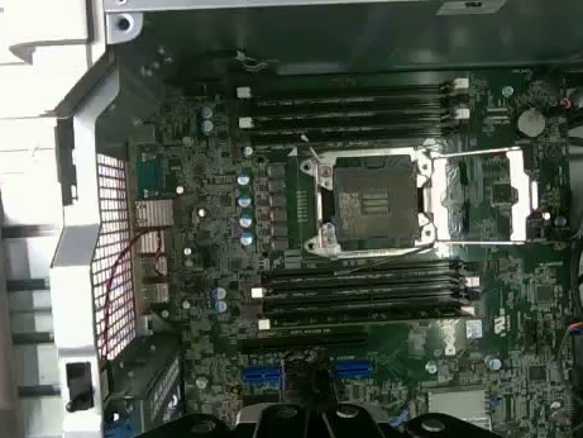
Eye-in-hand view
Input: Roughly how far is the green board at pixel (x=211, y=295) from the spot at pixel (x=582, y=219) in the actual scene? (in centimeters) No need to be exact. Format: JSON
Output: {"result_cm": 27}
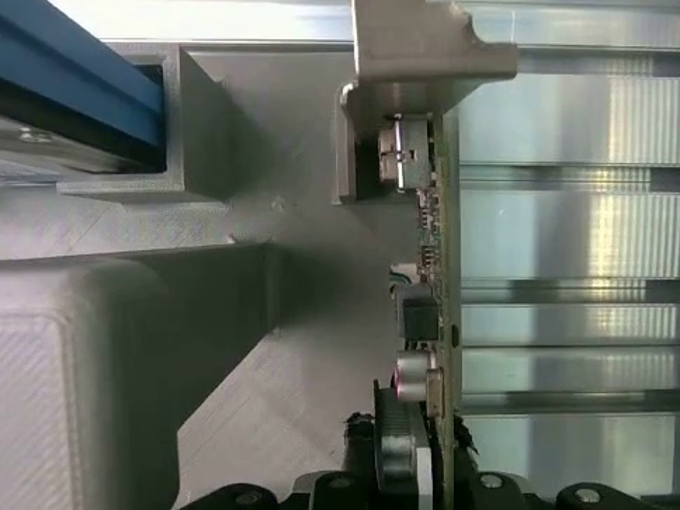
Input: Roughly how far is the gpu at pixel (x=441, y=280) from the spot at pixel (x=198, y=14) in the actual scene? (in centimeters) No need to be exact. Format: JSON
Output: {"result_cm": 13}
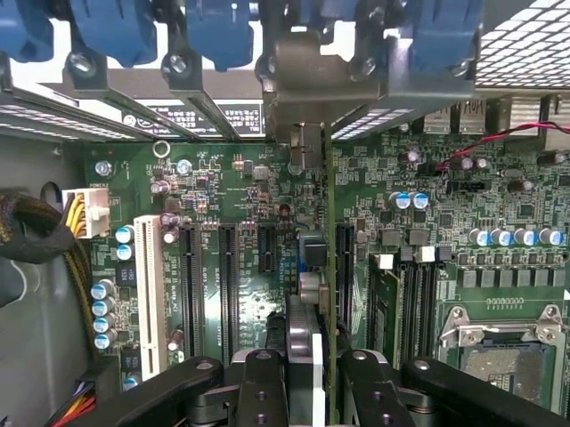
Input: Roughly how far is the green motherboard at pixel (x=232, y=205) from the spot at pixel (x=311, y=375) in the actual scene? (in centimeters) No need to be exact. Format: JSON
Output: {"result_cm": 10}
